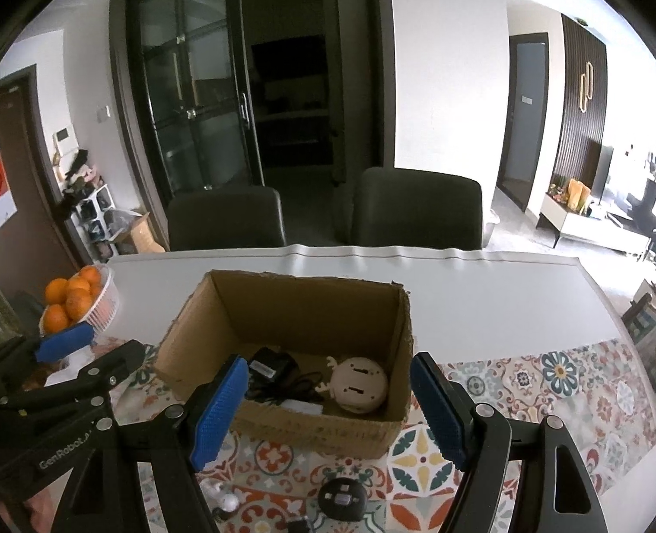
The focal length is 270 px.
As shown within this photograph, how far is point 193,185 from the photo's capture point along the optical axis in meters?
1.52

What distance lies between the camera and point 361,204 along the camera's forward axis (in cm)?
73.4

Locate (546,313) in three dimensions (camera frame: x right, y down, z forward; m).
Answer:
(0.438, 0.083, 0.395)

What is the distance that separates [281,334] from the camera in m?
0.35

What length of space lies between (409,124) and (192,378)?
51.11 inches

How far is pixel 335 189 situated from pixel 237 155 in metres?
0.63

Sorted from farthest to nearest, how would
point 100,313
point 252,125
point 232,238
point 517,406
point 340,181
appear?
point 340,181 > point 252,125 > point 232,238 > point 100,313 > point 517,406

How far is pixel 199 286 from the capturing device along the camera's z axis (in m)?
0.28

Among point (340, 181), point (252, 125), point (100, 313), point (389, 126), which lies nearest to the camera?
point (100, 313)

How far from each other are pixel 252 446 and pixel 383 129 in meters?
1.29

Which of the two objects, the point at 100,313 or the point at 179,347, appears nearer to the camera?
the point at 179,347

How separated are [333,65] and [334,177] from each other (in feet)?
2.29

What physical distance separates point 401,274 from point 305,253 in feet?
0.69

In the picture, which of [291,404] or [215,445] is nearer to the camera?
[215,445]

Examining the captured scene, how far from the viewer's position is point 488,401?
28.7cm

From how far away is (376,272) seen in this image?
20.43 inches

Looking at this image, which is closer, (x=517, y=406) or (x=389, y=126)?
(x=517, y=406)

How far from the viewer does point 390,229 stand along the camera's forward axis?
73.0cm

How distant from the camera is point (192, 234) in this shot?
26.12 inches

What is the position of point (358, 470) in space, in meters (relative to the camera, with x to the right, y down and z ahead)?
(0.036, 0.235, 0.242)

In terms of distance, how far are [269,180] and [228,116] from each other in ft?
5.68

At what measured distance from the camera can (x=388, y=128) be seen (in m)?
1.13

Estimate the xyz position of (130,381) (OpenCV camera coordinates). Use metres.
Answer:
(-0.336, 0.186, 0.328)
